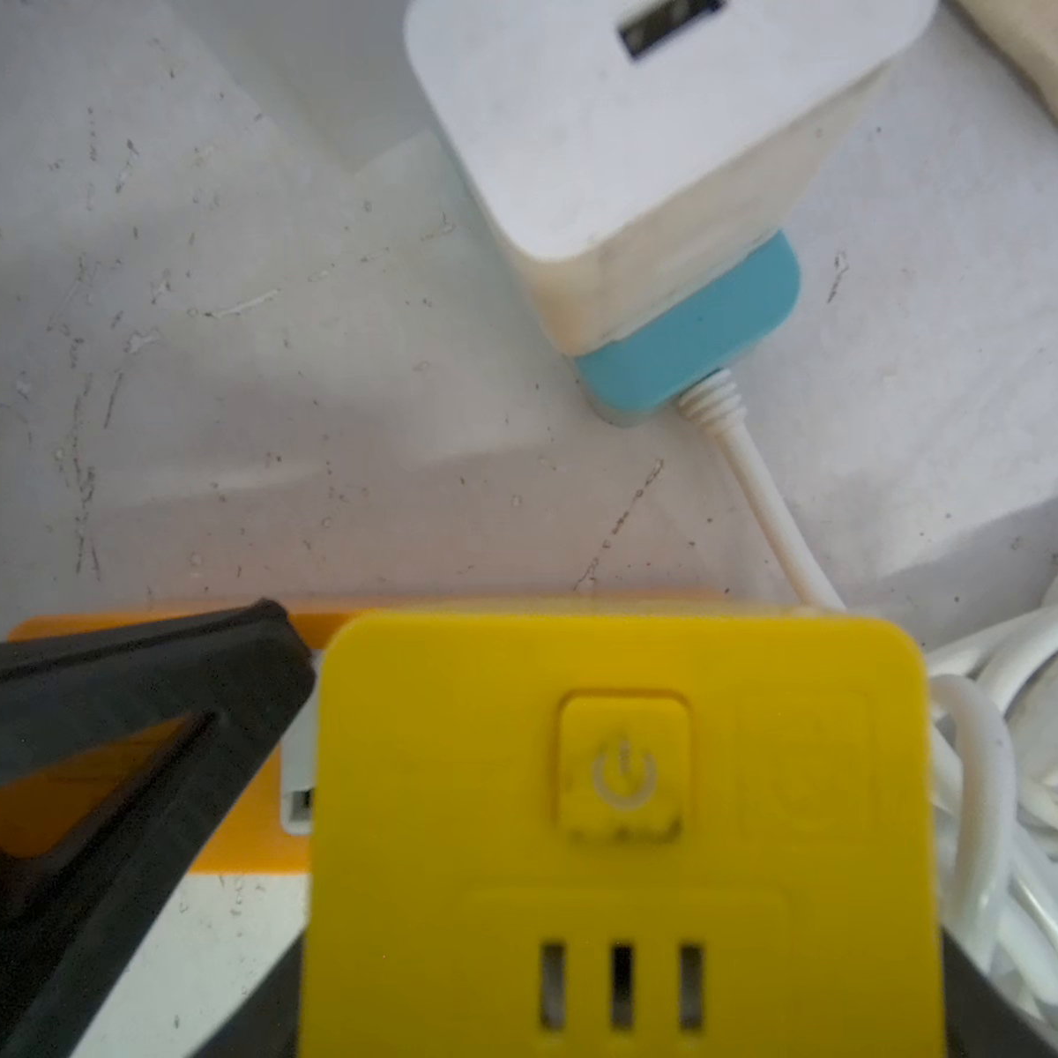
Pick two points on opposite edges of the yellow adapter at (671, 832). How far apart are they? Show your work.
Real size ≈ 5.8 cm
Opposite edges: (313, 832), (931, 832)
Size in pixels = 931 - 313 = 618 px
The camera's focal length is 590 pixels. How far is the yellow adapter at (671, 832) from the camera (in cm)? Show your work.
Depth = focal length · real size / size in pixels = 590 · 5.8 / 618 = 5.5 cm
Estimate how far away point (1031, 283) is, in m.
0.152
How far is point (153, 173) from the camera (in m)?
0.146
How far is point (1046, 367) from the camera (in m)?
0.153
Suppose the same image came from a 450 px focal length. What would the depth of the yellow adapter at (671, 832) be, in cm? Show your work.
Depth = focal length · real size / size in pixels = 450 · 5.8 / 618 = 4.2 cm
